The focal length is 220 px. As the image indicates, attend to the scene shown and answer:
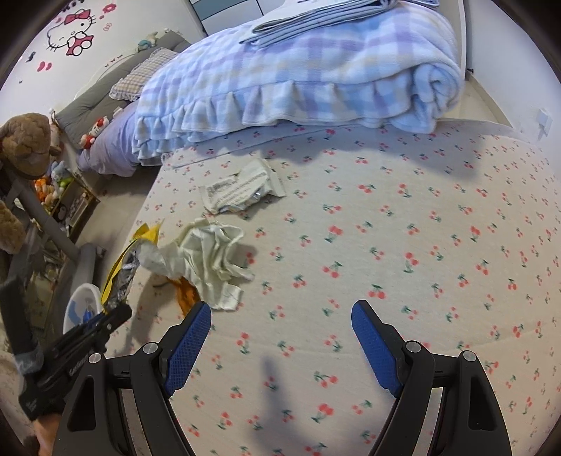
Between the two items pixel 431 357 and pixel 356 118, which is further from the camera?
pixel 356 118

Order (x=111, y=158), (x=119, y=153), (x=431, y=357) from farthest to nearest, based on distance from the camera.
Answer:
(x=111, y=158), (x=119, y=153), (x=431, y=357)

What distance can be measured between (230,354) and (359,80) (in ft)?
0.99

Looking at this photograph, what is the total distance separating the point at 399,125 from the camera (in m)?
0.21

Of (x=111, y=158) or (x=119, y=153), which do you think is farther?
(x=111, y=158)

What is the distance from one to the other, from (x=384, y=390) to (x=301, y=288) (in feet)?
0.37

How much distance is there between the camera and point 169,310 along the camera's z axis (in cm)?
21.0

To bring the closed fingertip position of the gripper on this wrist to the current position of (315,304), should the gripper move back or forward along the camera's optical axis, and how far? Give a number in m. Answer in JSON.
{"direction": "forward", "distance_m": 0.045}

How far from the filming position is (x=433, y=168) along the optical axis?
0.20 metres

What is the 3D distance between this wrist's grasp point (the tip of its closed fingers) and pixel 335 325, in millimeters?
59

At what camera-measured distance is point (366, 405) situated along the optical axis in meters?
0.12

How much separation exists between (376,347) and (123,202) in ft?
4.58

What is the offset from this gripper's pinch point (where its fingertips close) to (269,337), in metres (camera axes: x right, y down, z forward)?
(-0.012, 0.040, 0.042)

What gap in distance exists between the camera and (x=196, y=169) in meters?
0.32

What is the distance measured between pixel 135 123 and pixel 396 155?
53.0 cm

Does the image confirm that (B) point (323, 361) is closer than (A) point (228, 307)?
Yes

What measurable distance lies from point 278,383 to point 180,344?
109 millimetres

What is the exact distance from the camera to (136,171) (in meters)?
1.16

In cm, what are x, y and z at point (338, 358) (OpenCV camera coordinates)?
(4.3, 8.6, 14.8)

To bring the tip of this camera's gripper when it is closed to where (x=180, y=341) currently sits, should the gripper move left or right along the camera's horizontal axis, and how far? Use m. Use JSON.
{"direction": "left", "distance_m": 0.044}

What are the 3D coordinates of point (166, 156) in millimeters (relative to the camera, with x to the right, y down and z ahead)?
(-234, -181, 361)

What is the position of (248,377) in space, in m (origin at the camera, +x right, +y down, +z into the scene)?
(-0.029, 0.111, 0.158)

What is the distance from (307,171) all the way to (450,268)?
0.621ft

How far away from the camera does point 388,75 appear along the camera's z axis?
0.481ft

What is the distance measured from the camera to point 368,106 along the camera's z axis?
19.8cm

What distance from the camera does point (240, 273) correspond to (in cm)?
20.0

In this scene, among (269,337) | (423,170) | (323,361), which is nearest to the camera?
(323,361)
